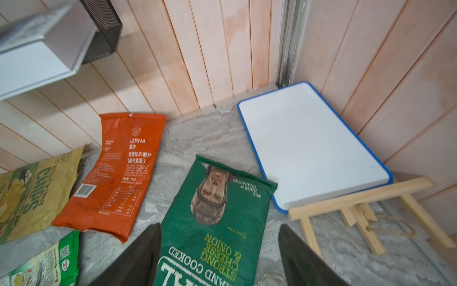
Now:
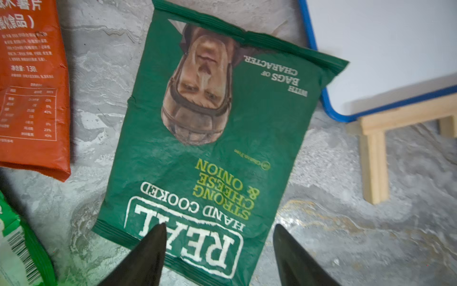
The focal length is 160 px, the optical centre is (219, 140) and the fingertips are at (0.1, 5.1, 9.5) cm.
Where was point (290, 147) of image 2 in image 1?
[257, 226]
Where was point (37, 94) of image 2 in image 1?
[131, 191]
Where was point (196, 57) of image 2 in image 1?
[212, 178]
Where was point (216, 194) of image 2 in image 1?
[215, 260]
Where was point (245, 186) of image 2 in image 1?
[233, 251]
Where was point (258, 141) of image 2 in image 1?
[239, 220]
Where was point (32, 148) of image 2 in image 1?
[116, 219]
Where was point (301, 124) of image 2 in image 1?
[262, 212]
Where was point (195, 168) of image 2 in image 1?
[204, 239]
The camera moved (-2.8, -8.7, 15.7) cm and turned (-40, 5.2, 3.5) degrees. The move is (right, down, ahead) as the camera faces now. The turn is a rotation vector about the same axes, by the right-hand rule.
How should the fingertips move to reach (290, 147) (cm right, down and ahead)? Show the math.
In image 1: (257, 226)
Lens distortion: small
Corrected for the turn = (257, 226) rotated by (40, -5.2, -3.5) degrees = (240, 105)
Parallax in x = 240 - 290 = -50 px
Pixels from centre = 240 - 219 = 21 px
Depth = (focal length * move right - pixels from centre * move ahead) / parallax = (160 * (-2.8) - 21 * 15.7) / (-50) = (-448 - 329.7) / (-50) = -777.7 / (-50) = 15.6 cm
Right of the camera = (x - centre x) * depth / focal length = (290 - 219) * 15.6 / 160 = 6.9 cm
Down from the camera = (y - centre y) * depth / focal length = (147 - 140) * 15.6 / 160 = 0.7 cm
Offset = (right, down, depth) - fingertips = (6.9, 0.7, 15.6) - (0.1, 5.1, 9.5) = (6.8, -4.4, 6.1) cm
Would the fingertips close on that exact spot? no
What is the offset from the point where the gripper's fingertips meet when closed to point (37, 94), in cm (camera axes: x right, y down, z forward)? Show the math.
In image 1: (131, 191)
Lens distortion: small
Corrected for the turn = (131, 191) rotated by (40, -5.2, -3.5) degrees = (109, 80)
Parallax in x = 109 - 37 = 72 px
Pixels from centre = 109 - 219 = -110 px
Depth = (focal length * move right - pixels from centre * move ahead) / parallax = (160 * (-2.8) - (-110) * 15.7) / 72 = (-448 - (-1727)) / 72 = 1279 / 72 = 17.8 cm
Right of the camera ~ -20.3 cm
Down from the camera ~ -4.8 cm
Offset = (right, down, depth) - fingertips = (-20.3, -4.8, 17.8) - (0.1, 5.1, 9.5) = (-20.4, -9.9, 8.3) cm
Would the fingertips close on that exact spot? no
